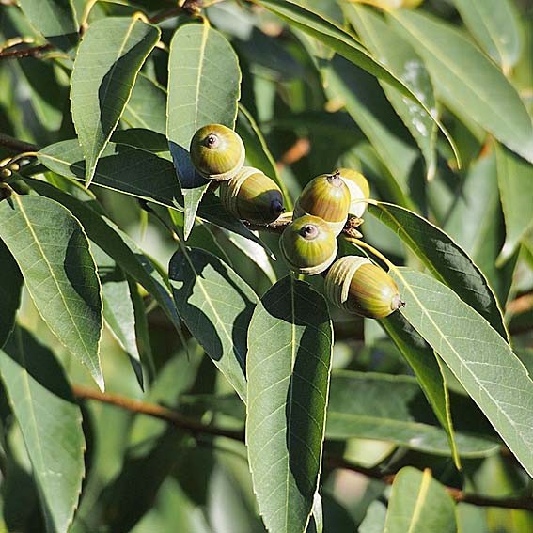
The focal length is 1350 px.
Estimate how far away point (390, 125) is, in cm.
41.6
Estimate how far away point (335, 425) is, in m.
0.431
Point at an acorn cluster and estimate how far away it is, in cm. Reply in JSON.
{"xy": [305, 224], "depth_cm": 29.5}
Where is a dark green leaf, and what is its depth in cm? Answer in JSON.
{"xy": [198, 100], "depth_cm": 32.5}
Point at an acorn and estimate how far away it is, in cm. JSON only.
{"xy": [362, 288], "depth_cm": 30.1}
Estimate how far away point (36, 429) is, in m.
0.384
